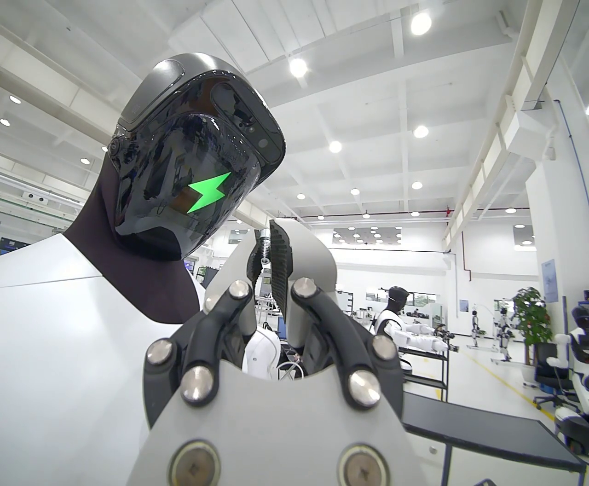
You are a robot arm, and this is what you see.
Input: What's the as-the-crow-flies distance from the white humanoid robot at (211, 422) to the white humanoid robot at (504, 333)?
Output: 7143mm
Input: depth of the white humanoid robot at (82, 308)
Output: 167mm
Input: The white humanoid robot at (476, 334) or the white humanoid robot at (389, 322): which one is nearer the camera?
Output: the white humanoid robot at (389, 322)
